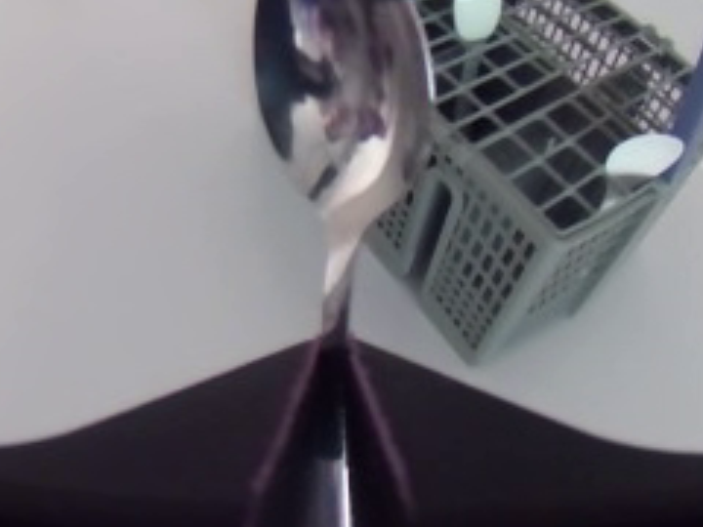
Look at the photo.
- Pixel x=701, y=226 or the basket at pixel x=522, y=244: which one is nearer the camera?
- the basket at pixel x=522, y=244
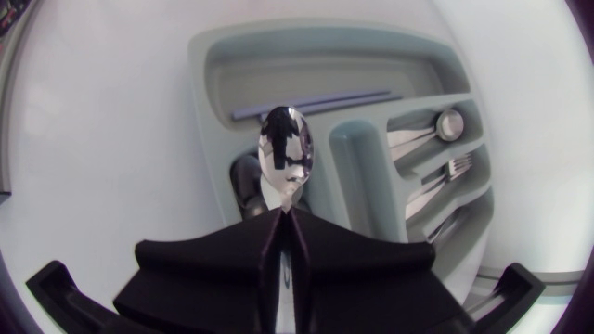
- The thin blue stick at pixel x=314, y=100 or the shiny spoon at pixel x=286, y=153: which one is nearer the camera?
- the shiny spoon
